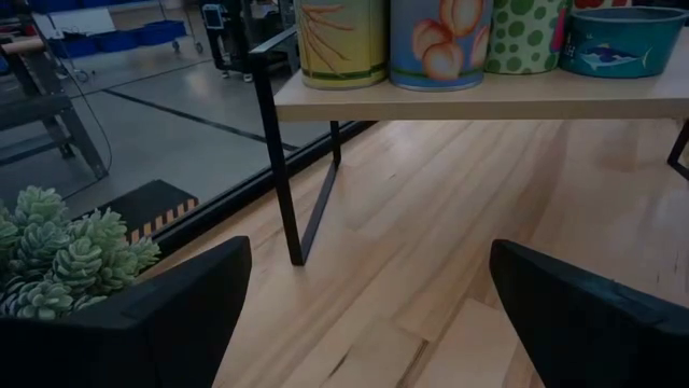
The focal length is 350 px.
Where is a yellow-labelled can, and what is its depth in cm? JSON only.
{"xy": [343, 40], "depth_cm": 22.1}
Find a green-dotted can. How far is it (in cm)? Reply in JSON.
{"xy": [529, 30], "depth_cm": 22.9}
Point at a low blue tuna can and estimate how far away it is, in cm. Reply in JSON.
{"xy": [622, 40], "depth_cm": 21.3}
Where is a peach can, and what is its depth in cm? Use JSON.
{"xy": [441, 40], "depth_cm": 21.2}
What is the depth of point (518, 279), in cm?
9.4
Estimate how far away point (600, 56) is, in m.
0.22
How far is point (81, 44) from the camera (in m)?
3.91
